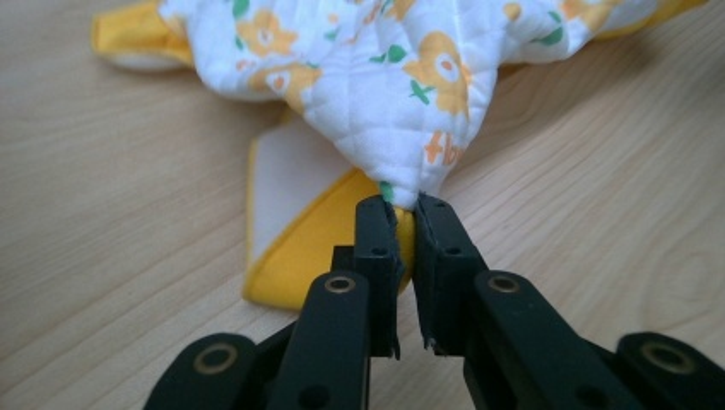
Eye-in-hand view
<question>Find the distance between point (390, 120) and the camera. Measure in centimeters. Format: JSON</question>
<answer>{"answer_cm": 9.9}</answer>
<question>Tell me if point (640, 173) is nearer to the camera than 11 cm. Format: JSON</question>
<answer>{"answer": false}</answer>
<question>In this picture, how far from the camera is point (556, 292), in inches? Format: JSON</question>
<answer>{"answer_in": 5.5}</answer>
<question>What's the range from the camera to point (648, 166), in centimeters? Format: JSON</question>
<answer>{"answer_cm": 16.8}</answer>
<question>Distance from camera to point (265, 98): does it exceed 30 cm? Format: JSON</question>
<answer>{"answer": false}</answer>
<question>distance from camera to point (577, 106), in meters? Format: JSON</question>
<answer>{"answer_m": 0.184}</answer>
